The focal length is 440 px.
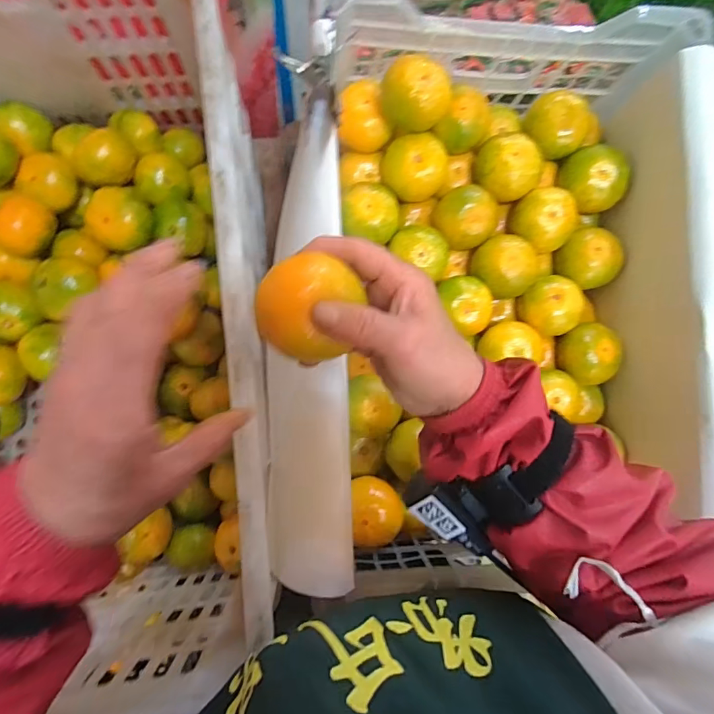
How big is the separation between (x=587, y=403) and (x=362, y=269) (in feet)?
1.166

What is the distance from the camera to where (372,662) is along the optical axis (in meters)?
0.223

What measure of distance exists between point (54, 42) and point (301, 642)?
0.590 metres

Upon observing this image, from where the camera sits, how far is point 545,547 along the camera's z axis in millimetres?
270

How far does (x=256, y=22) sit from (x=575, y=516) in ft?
1.817

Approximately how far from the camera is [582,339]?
472mm

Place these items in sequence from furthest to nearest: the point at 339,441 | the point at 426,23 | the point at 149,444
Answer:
the point at 426,23
the point at 339,441
the point at 149,444

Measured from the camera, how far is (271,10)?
47.5cm

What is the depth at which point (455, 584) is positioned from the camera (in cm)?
38.7

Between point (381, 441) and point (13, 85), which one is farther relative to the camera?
point (13, 85)

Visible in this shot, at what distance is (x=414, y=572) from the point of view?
0.407 m

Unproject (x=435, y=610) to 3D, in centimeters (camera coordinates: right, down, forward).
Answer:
(4.9, 15.8, 27.7)

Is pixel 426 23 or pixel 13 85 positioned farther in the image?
pixel 13 85

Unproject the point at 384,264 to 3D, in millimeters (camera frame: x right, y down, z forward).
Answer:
(17, -56, 270)

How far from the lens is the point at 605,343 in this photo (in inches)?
18.38

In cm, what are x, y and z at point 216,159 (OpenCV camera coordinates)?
(-10.4, -14.7, 33.0)

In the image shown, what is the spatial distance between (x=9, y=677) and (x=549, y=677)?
258 millimetres

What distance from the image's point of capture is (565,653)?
0.790ft

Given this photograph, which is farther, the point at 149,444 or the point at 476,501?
the point at 476,501

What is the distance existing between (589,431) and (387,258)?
0.177 metres

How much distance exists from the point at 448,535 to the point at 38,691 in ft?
0.801

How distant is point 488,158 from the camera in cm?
45.6

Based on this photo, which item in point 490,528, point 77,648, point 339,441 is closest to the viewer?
point 77,648
